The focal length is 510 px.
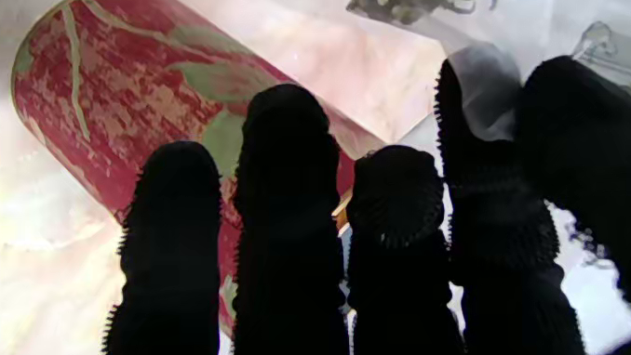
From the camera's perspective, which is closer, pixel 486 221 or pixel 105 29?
pixel 486 221

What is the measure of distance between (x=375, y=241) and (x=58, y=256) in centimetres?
28.9

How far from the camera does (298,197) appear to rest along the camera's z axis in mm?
99

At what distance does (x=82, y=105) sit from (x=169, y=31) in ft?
0.162

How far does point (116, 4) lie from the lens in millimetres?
245

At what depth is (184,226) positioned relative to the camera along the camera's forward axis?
0.103 metres

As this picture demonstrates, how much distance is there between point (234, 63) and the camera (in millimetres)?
225

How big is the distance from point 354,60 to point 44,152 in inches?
10.71

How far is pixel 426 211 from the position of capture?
0.334ft

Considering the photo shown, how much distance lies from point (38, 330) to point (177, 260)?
0.309 metres

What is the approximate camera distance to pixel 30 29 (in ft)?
0.792

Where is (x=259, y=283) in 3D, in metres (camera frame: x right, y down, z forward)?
(-0.010, 0.020, 0.100)

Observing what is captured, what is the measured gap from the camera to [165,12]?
0.815ft

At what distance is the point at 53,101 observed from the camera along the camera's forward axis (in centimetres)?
23.1

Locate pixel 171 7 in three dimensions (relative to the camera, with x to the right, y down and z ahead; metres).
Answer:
(-0.071, -0.085, 0.256)

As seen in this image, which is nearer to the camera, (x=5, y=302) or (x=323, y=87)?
(x=5, y=302)

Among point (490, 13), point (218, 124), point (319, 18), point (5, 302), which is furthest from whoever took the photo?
point (319, 18)

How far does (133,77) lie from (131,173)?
4.1 cm

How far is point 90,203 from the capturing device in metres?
0.330

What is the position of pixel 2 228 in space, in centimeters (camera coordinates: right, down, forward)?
(-16.7, 2.6, 29.4)

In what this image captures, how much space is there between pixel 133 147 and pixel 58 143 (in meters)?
0.051

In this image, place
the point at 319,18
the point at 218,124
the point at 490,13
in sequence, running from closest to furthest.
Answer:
the point at 490,13, the point at 218,124, the point at 319,18
